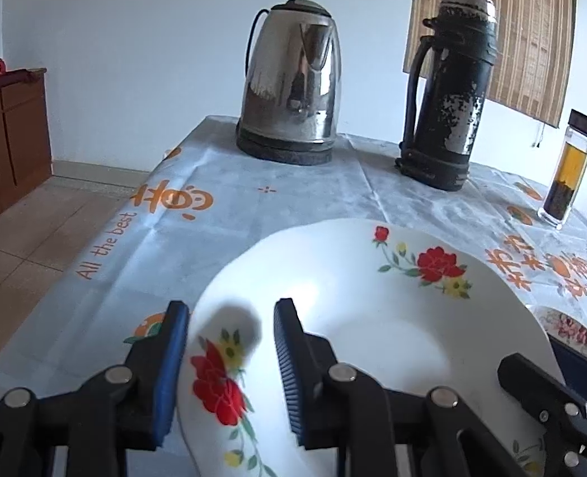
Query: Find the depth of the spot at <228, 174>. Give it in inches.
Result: Approx. 16.9 in.
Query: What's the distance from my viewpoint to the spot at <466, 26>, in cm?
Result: Approx. 39.5 cm.
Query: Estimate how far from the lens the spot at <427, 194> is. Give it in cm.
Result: Approx. 48.9 cm.
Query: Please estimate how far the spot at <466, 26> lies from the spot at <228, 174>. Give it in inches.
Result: Approx. 16.8 in.
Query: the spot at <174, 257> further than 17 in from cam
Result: No.
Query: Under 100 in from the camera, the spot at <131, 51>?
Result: Yes.
